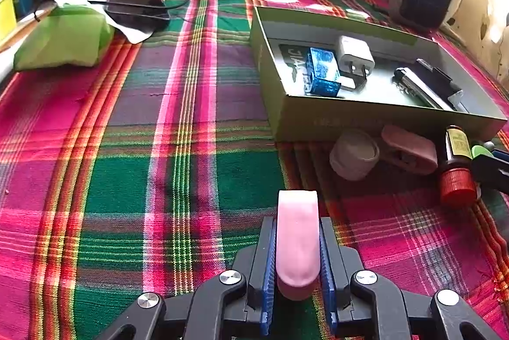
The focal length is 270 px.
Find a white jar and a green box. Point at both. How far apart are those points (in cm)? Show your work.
White jar: pixel (354, 155), depth ~ 15.0 cm
Green box: pixel (382, 122), depth ~ 17.0 cm
Gap in the image plane ~ 3.2 cm
Depth gap = 17.0 - 15.0 = 2.0 cm
Distance = sqrt(gap in the image plane**2 + depth gap**2) = sqrt(3.2**2 + 2.0**2) = 3.8 cm
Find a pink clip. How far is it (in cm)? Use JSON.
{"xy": [410, 148], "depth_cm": 16.1}
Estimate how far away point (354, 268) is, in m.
0.084
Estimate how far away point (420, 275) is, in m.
0.129
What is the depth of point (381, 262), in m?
0.130
